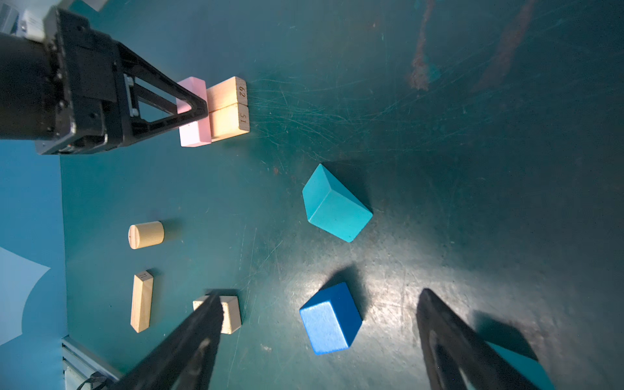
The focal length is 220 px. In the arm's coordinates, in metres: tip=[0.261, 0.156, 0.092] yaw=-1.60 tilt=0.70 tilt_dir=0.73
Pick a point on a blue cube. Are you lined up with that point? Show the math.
Blue cube: at (329, 318)
Going straight down, the gripper lands at: (366, 253)
Gap right in the image ≈ -0.018 m
Gap up in the image ≈ -0.038 m
Image right, in the arm's axes = (cos(yaw), sin(yaw)) = (cos(-1.60), sin(-1.60)) = (-0.029, -1.000)
Image up, in the arm's axes = (-sin(yaw), cos(yaw)) = (1.000, -0.029)
Move = gap right · image right + gap up · image up = -0.018 · (-0.029, -1.000) + (-0.038) · (1.000, -0.029) = (-0.037, 0.019) m
Target = tip + move = (0.261, 0.156) + (-0.037, 0.019) = (0.224, 0.175) m
Distance to move = √((-0.037)² + 0.019²) = 0.042 m
Lined up (within 0.02 m)? 0.042 ≥ 0.02, so no
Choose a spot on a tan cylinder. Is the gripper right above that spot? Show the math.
Tan cylinder: at (145, 235)
Going straight down, the gripper lands at: (366, 253)
Gap right in the image ≈ -0.284 m
Gap up in the image ≈ -0.012 m, after correcting for the viewing angle (in raw pixels, the point is above the landing spot)
Image right, in the arm's axes = (cos(yaw), sin(yaw)) = (cos(-1.60), sin(-1.60)) = (-0.029, -1.000)
Image up, in the arm's axes = (-sin(yaw), cos(yaw)) = (1.000, -0.029)
Move = gap right · image right + gap up · image up = -0.284 · (-0.029, -1.000) + (-0.012) · (1.000, -0.029) = (-0.004, 0.284) m
Target = tip + move = (0.261, 0.156) + (-0.004, 0.284) = (0.257, 0.440) m
Distance to move = √((-0.004)² + 0.284²) = 0.284 m
Lined up (within 0.02 m)? 0.284 ≥ 0.02, so no
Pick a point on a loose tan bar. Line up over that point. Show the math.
Loose tan bar: at (141, 301)
Going straight down, the gripper lands at: (366, 253)
Gap right in the image ≈ -0.320 m
Gap up in the image ≈ -0.105 m
Image right, in the arm's axes = (cos(yaw), sin(yaw)) = (cos(-1.60), sin(-1.60)) = (-0.029, -1.000)
Image up, in the arm's axes = (-sin(yaw), cos(yaw)) = (1.000, -0.029)
Move = gap right · image right + gap up · image up = -0.320 · (-0.029, -1.000) + (-0.105) · (1.000, -0.029) = (-0.096, 0.323) m
Target = tip + move = (0.261, 0.156) + (-0.096, 0.323) = (0.165, 0.479) m
Distance to move = √((-0.096)² + 0.323²) = 0.337 m
Already lined up (within 0.02 m)? 0.337 ≥ 0.02, so no
